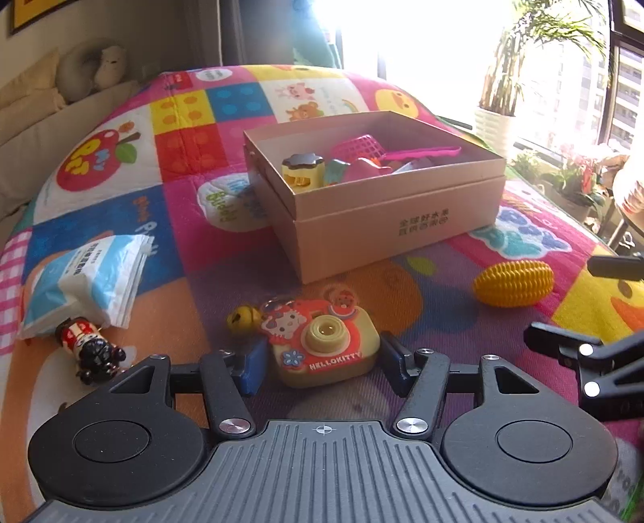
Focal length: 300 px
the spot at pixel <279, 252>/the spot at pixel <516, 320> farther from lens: The spot at pixel <279, 252>
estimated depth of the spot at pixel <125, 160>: 13.2 in
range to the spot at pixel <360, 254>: 8.4 in
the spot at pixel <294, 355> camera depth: 5.0 in
